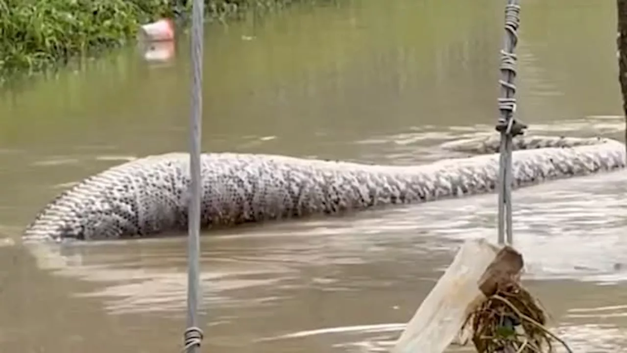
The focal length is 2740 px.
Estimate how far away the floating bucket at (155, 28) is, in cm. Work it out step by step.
Opposite edges: (140, 30), (174, 30)
Real size ≈ 36.1 cm
Apparent size = 174 − 140 = 34 px
Depth = focal length × real size ÷ apparent size = 2740 × 36.1 ÷ 34 = 2909.2 cm
